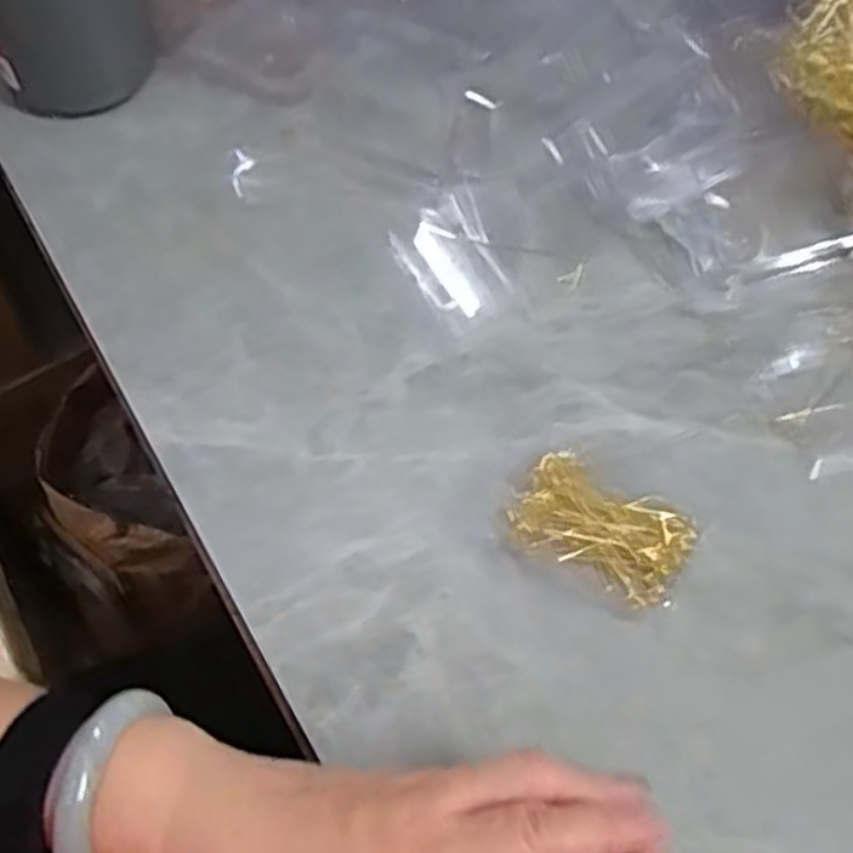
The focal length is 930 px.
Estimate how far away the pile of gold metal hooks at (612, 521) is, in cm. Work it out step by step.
Edge pixels: (519, 487), (681, 571)
True size ~ 7.4 cm
Size in pixels = sqrt((681 - 519)**2 + (571 - 487)**2) = 182 px
Depth = focal length * true size / size in pixels = 930 * 7.4 / 182 = 37.8 cm
